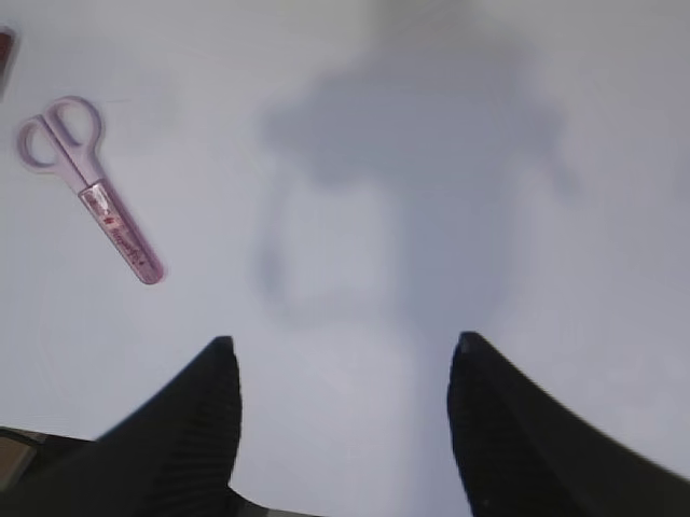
<question>Tell me whether the jaws would still fall short of the pink scissors once pushed 120 millimetres along their axis. Reply YES or NO.</question>
<answer>YES.</answer>
<question>Camera view: the pink scissors left or right of the gripper?</question>
<answer>Left.</answer>
